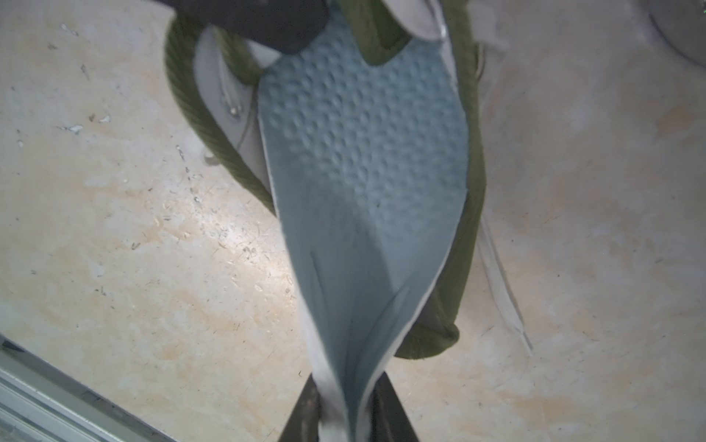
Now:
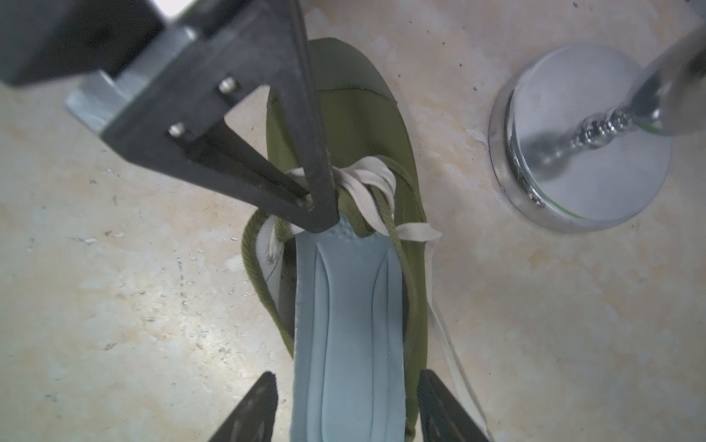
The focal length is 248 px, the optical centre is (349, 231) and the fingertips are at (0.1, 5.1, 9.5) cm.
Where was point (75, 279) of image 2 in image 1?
[78, 175]
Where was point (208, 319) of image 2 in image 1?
[226, 217]
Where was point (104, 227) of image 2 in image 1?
[85, 110]
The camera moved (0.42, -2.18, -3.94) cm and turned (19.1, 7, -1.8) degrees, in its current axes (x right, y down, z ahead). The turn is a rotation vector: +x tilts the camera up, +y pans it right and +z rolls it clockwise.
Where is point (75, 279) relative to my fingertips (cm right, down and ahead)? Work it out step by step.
In image 1: (78, 175)
Lens distortion: small
Corrected for the turn = (78, 175) rotated by (-19.1, -7, 1.8) degrees = (12, 247)
Shift in x = 12 − 75 = -63 px
Pixels from centre = 12 − 349 = -337 px
Depth = (focal length × move right − pixels from centre × move ahead) / shift = (248 × 0.42 − (-337) × (-3.94)) / (-63) = (104.16 − 1327.78) / (-63) = -1223.62 / (-63) = 19.4 cm
Right of the camera ≈ -21.5 cm
Down from the camera ≈ 3.5 cm
Offset = (right, down, depth) − fingertips = (-21.5, 3.5, 19.4) − (0.1, 5.1, 9.5) = (-21.6, -1.6, 9.9) cm
Between the fingers? no
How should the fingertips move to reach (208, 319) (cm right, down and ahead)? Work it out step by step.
In image 1: (226, 217)
Lens distortion: small
Corrected for the turn = (226, 217) rotated by (-19.1, -7, 1.8) degrees = (179, 299)
Shift in x = 179 − 208 = -29 px
Pixels from centre = 179 − 349 = -170 px
Depth = (focal length × move right − pixels from centre × move ahead) / shift = (248 × 0.42 − (-170) × (-3.94)) / (-29) = (104.16 − 669.8) / (-29) = -565.64 / (-29) = 19.5 cm
Right of the camera ≈ -11.1 cm
Down from the camera ≈ 6.5 cm
Offset = (right, down, depth) − fingertips = (-11.1, 6.5, 19.5) − (0.1, 5.1, 9.5) = (-11.2, 1.4, 10.0) cm
Between the fingers? no
